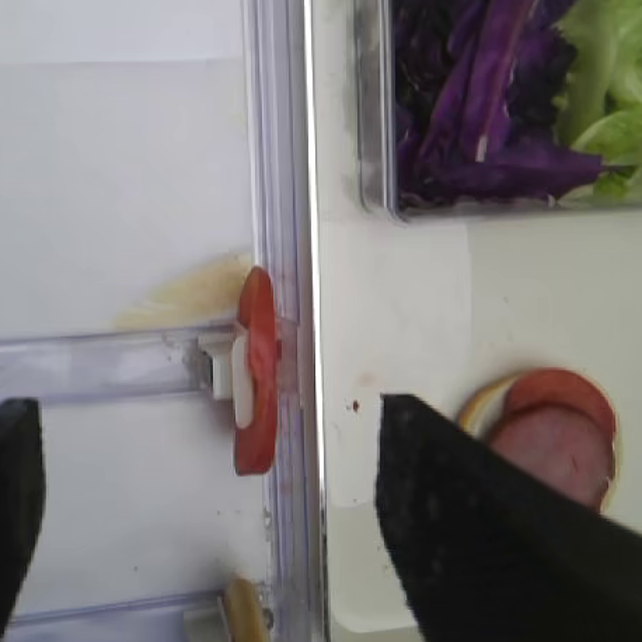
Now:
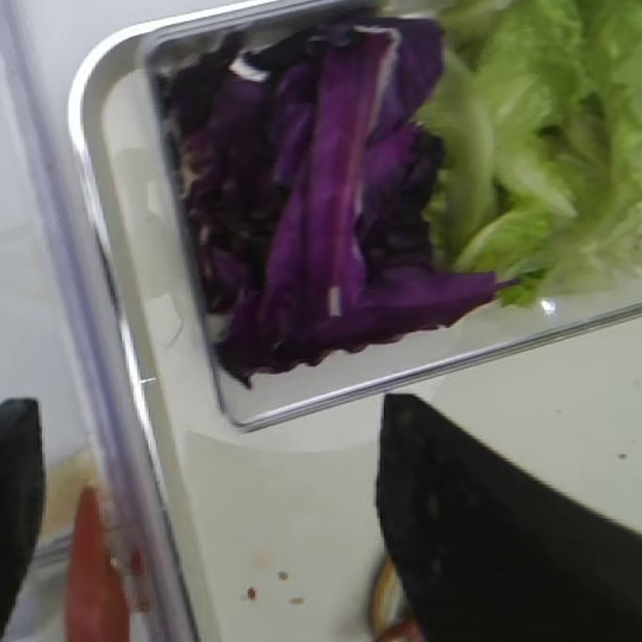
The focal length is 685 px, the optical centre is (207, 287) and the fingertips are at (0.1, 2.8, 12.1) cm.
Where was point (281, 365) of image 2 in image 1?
[427, 196]
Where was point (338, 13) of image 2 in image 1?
out of view
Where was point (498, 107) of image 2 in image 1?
[620, 27]
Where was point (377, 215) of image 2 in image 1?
[519, 92]
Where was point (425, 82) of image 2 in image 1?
[566, 0]
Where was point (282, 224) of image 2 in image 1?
[449, 82]
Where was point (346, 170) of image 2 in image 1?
[507, 45]
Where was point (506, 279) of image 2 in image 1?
[609, 165]
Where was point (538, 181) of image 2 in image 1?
out of view
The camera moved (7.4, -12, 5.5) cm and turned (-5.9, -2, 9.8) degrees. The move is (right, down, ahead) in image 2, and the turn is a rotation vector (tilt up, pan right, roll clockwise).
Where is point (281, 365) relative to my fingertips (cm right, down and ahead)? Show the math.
Same point in image 1: (427, 196)
Lens distortion: small
Without the rotation = (427, 196) rotated by (5.9, 2, -9.8) degrees = (433, 82)
Parallax in y = 82 - 365 = -283 px
Pixels from centre = 82 - 287 = -205 px
Depth = (focal length * move down - pixels from centre * move ahead) / parallax = (685 * (-12) - (-205) * 5.5) / (-283) = (-8220 - (-1127.5)) / (-283) = -7092.5 / (-283) = 25.1 cm
Right of the camera = (x - centre x) * depth / focal length = (281 - 207) * 25.1 / 685 = 2.7 cm
Down from the camera = (y - centre y) * depth / focal length = (365 - 287) * 25.1 / 685 = 2.9 cm
Offset = (right, down, depth) - fingertips = (2.7, 2.9, 25.1) - (0.1, 2.8, 12.1) = (2.6, 0.1, 13.0) cm
Between the fingers? no
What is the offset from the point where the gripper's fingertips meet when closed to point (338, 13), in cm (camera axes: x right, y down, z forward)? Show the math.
Same point in image 1: out of view, so can't triangulate
Estimated depth: about 24.4 cm
Right of the camera = (x - centre x) * depth / focal length = (338 - 207) * 24.4 / 685 = 4.7 cm
Down from the camera = (y - centre y) * depth / focal length = (13 - 287) * 24.4 / 685 = -9.8 cm
Offset = (right, down, depth) - fingertips = (4.7, -9.8, 24.4) - (0.1, 2.8, 12.1) = (4.6, -12.6, 12.3) cm
Between the fingers? no
